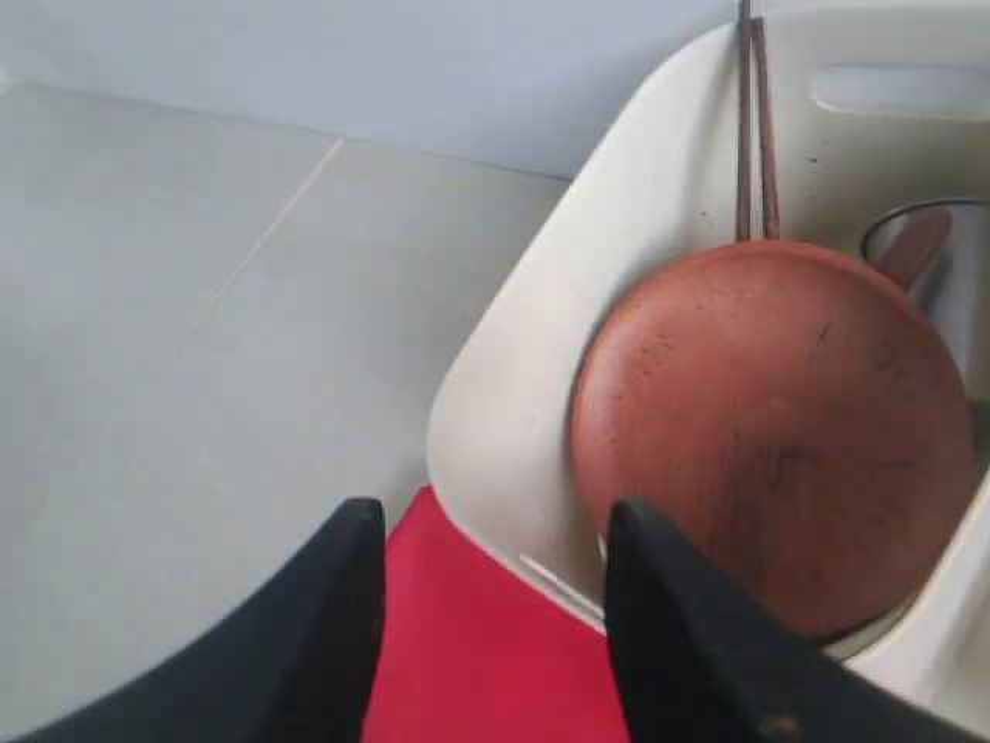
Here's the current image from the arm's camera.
[request] Looking at the picture, would you say the red cloth at (x=486, y=661) is left or right of the round brown plate at (x=768, y=393)?
[reply] left
[request] Image-space vertical direction needed to move the round brown plate at (x=768, y=393) onto the red cloth at (x=486, y=661): up or down?
[reply] down
